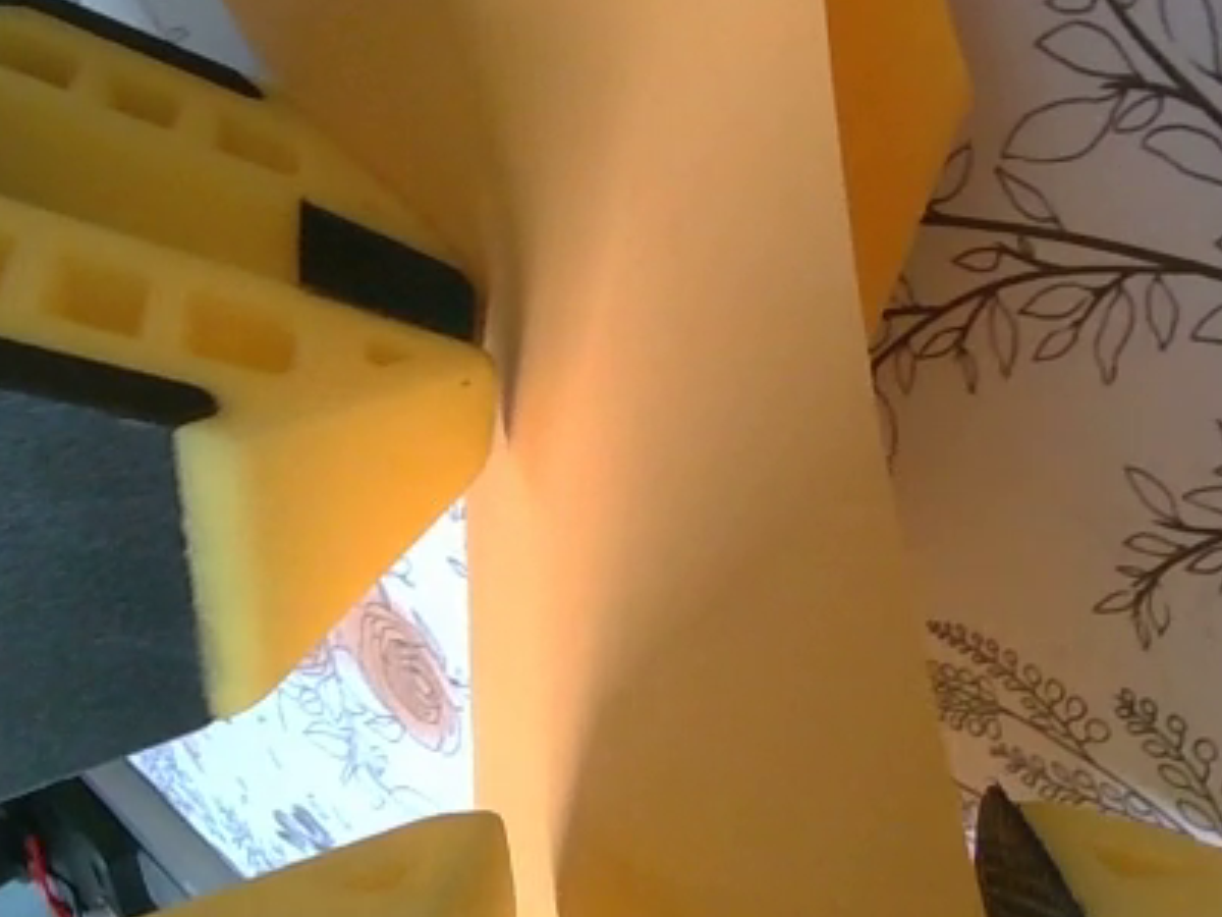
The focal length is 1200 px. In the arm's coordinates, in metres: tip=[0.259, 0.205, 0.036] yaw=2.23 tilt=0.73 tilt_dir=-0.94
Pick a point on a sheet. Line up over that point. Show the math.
Sheet: at (701, 435)
Where the gripper would land: (832, 792)
Error right in the picture ≈ -0.018 m
Error up in the picture ≈ 0.026 m
Picture right, in the arm's axes = (cos(yaw), sin(yaw)) = (cos(2.23), sin(2.23)) = (-0.612, 0.790)
Picture up, in the arm's axes = (-sin(yaw), cos(yaw)) = (-0.790, -0.612)
Move = error right × picture right + error up × picture up = -0.018 × (-0.612, 0.790) + 0.026 × (-0.790, -0.612) = (-0.010, -0.030) m
New position = tip + move = (0.259, 0.205) + (-0.010, -0.030) = (0.249, 0.175) m
Length of the move = √((-0.010)² + (-0.030)²) = 0.032 m
Lined up before the move (within 0.02 m)? 0.032 ≥ 0.02, so no
